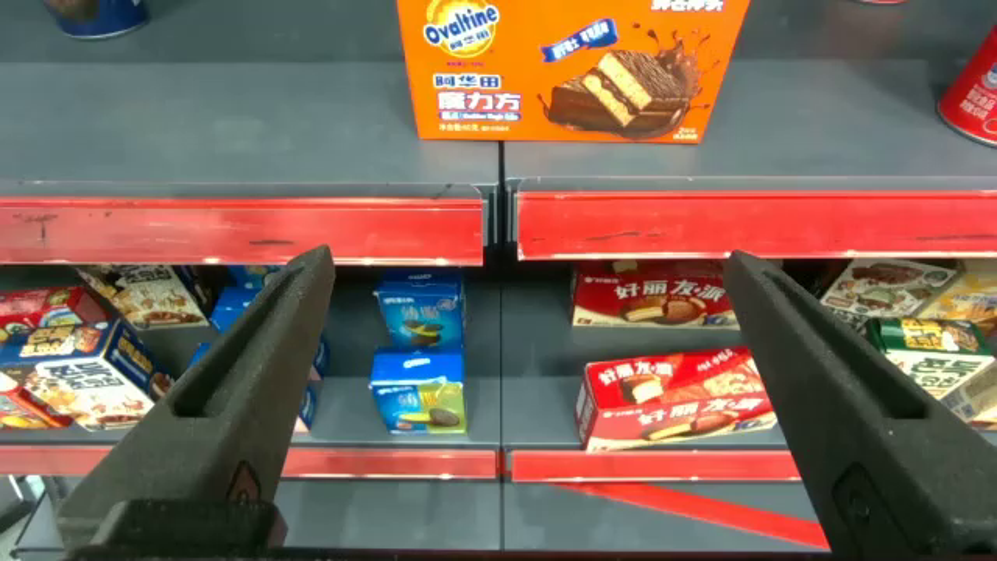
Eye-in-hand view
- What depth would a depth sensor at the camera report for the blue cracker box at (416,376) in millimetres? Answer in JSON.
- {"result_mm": 535}
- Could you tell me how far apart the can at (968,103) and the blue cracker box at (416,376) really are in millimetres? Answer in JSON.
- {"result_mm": 484}
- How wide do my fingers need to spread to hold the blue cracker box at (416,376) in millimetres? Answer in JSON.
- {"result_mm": 94}
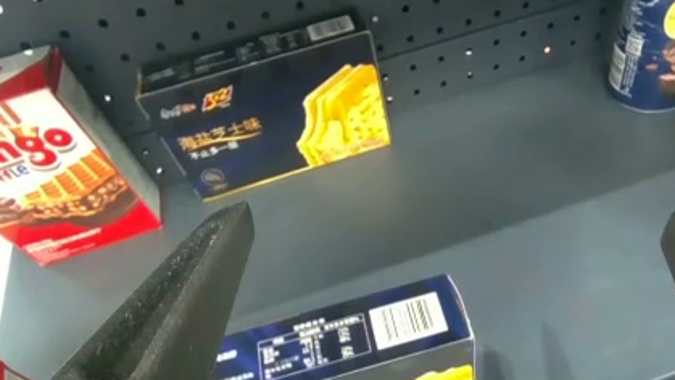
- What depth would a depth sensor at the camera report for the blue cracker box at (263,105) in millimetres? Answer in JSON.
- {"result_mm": 367}
